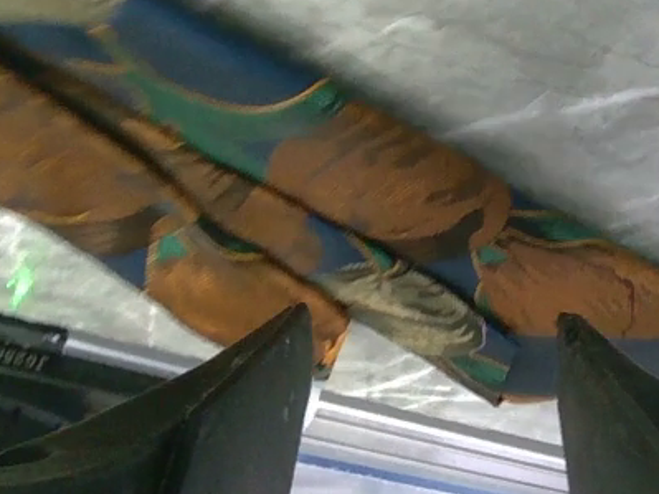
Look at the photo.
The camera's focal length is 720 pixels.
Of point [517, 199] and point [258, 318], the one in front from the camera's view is point [517, 199].
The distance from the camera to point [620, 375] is 10 cm.
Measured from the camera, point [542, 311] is 17 cm away.
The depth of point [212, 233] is 16 cm.
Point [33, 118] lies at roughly 13 cm from the camera.
